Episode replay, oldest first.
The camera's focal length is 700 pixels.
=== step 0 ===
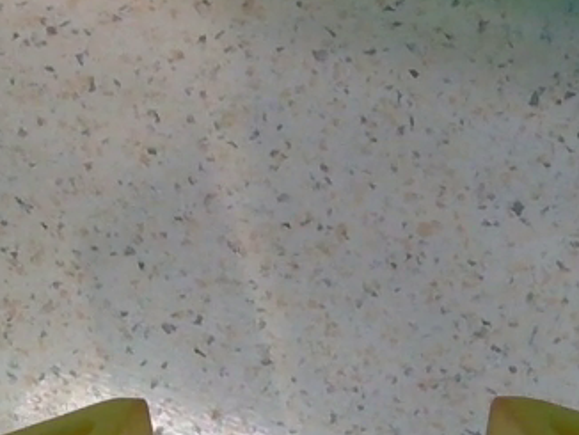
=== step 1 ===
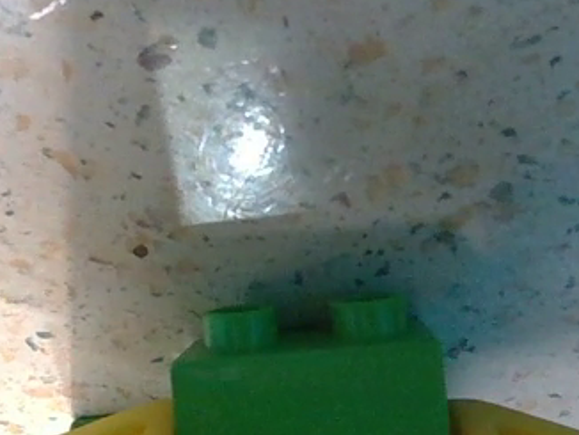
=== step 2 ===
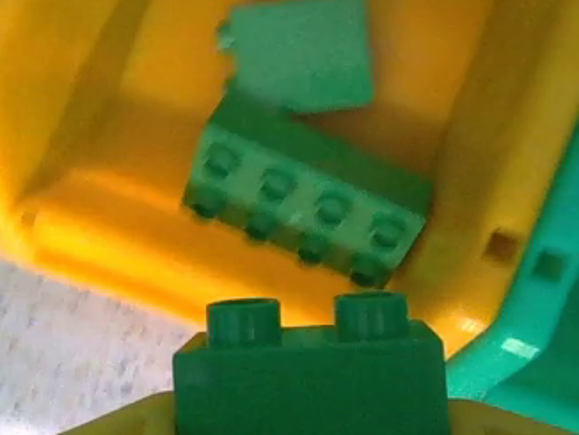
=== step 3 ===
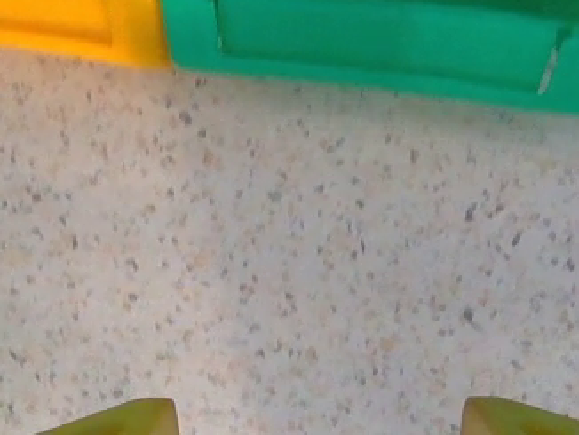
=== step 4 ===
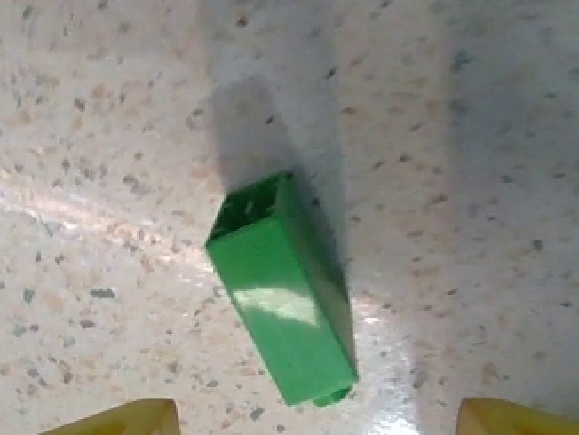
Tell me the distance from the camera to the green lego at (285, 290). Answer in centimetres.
13.4

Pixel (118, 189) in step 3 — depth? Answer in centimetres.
23.7

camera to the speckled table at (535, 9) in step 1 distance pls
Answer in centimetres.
6.7

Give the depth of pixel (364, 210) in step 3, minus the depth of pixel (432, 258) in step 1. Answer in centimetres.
13.5

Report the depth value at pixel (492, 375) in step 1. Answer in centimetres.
10.7

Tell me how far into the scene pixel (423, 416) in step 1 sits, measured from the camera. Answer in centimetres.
8.1

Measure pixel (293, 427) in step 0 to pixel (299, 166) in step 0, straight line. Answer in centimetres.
8.0

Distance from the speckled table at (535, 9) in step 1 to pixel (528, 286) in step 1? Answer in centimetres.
4.1

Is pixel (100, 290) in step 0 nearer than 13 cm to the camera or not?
Nope.

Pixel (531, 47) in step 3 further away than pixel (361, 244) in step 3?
Nope.

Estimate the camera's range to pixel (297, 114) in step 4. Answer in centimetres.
15.4

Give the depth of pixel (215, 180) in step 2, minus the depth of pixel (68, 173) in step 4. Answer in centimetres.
2.7

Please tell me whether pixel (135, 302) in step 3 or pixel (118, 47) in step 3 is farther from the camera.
pixel (135, 302) in step 3

